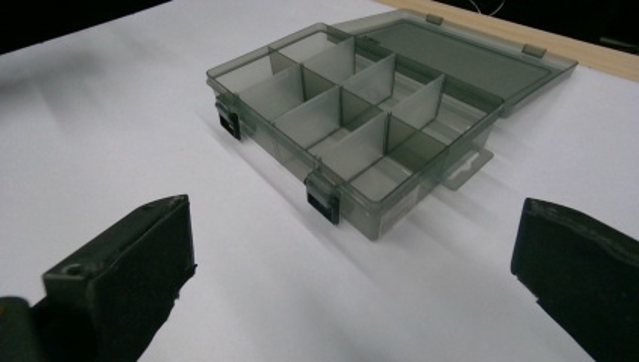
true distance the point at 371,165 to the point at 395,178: 2.1 cm
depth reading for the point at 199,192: 24.2 cm
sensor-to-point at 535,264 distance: 8.1 cm
